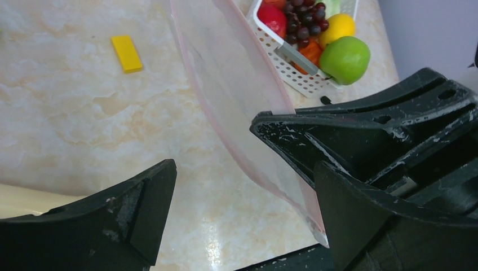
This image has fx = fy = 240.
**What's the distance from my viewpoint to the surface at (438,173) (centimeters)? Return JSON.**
{"value_cm": 13.4}

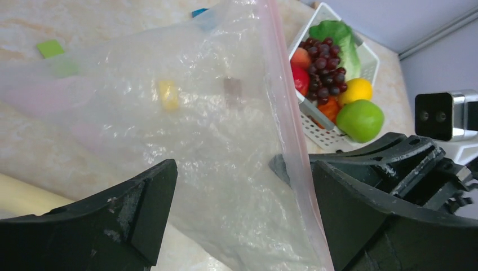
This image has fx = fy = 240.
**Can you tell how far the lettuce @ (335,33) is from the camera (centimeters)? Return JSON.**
{"value_cm": 52.9}

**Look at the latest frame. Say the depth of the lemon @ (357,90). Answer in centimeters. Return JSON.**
{"value_cm": 47.5}

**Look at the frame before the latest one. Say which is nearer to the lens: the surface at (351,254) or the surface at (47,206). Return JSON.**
{"value": "surface at (351,254)"}

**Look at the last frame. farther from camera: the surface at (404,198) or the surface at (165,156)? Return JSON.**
{"value": "surface at (165,156)"}

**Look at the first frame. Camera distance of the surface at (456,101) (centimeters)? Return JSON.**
{"value_cm": 12.1}

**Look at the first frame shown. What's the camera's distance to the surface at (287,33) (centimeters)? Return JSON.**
{"value_cm": 43.0}

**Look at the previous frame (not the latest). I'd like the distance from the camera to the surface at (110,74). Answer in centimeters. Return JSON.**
{"value_cm": 32.7}

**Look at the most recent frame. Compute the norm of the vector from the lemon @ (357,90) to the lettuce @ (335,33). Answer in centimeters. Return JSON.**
{"value_cm": 14.5}

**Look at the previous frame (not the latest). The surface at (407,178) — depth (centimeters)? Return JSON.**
{"value_cm": 13.8}

